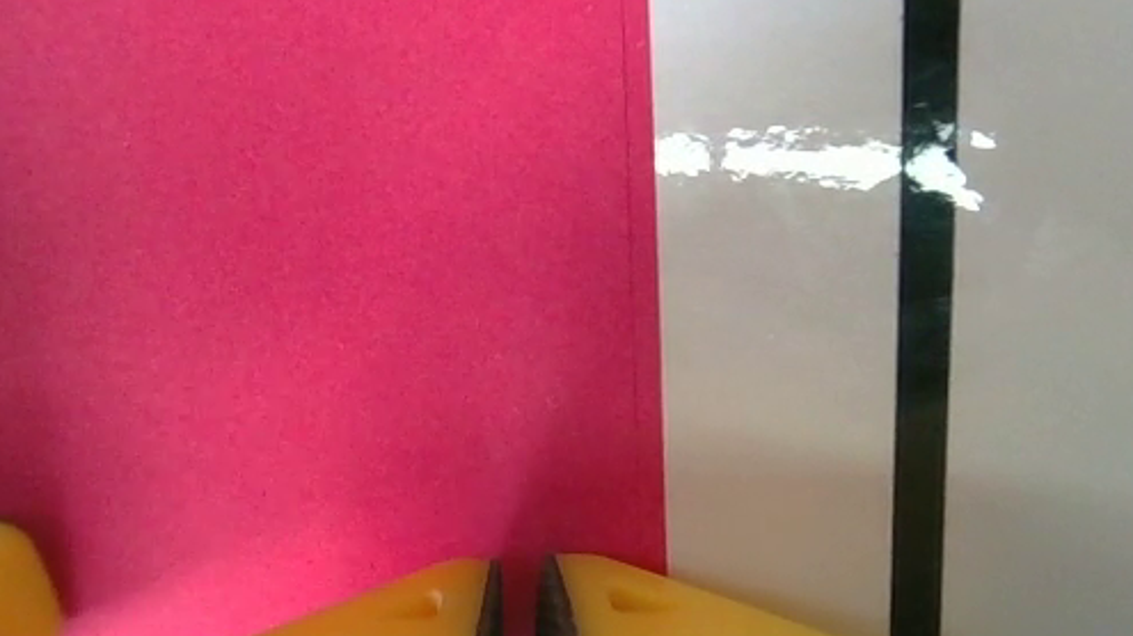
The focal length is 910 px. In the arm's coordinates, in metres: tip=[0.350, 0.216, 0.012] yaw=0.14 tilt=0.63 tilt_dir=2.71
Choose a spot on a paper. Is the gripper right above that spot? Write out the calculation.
Paper: pixel (262, 5)
Where the gripper would land: (527, 601)
Error right in the image ≈ -0.024 m
Error up in the image ≈ 0.062 m
Image right, in the arm's axes = (cos(yaw), sin(yaw)) = (cos(0.14), sin(0.14)) = (0.990, 0.140)
Image up, in the arm's axes = (-sin(yaw), cos(yaw)) = (-0.140, 0.990)
Move = error right * image right + error up * image up = -0.024 * (0.990, 0.140) + 0.062 * (-0.140, 0.990) = (-0.032, 0.058) m
Goal = tip + move = (0.350, 0.216) + (-0.032, 0.058) = (0.318, 0.274) m
Distance to move = sqrt((-0.032)^2 + 0.058^2) = 0.066 m
Lined up (within 0.02 m)? 0.066 >= 0.02, so no
